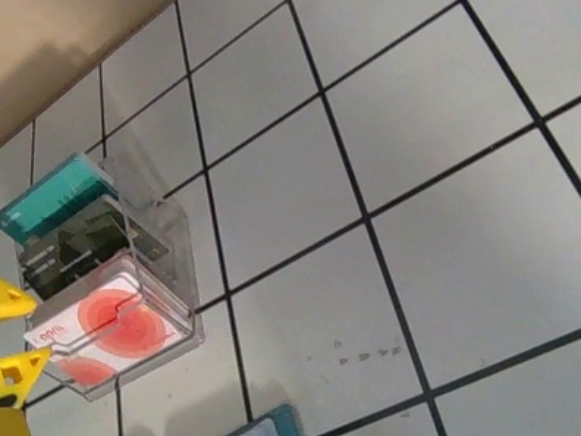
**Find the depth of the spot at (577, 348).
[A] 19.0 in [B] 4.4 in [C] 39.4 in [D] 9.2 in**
D

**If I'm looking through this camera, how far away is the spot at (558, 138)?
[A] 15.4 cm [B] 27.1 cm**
B

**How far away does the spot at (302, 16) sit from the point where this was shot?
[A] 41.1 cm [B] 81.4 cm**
A

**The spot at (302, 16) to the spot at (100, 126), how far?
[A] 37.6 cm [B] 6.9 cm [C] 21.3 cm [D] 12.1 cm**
C

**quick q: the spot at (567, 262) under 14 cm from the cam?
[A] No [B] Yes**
A

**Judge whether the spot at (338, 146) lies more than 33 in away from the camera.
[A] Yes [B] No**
B

